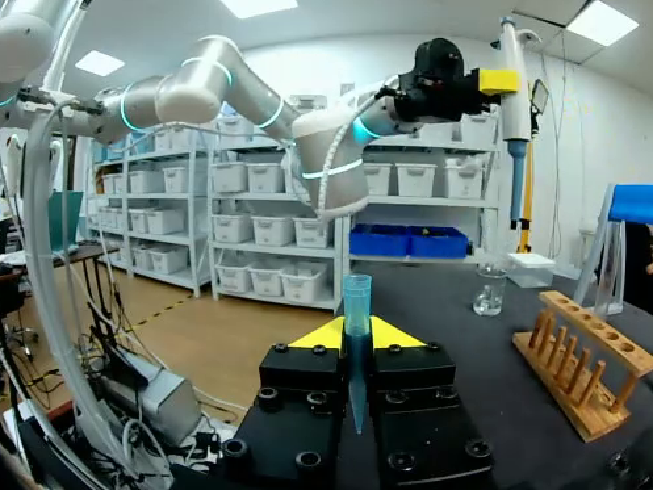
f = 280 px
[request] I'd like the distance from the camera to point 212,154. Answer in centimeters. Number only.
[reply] 219.3
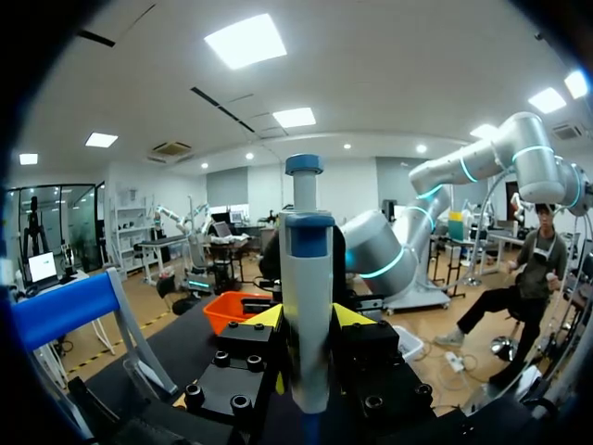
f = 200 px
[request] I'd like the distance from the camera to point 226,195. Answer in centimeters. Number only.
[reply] 577.7
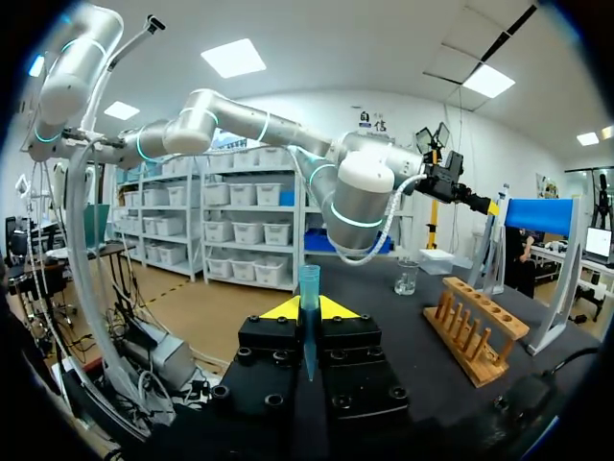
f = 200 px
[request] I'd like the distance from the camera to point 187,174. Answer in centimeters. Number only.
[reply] 210.5
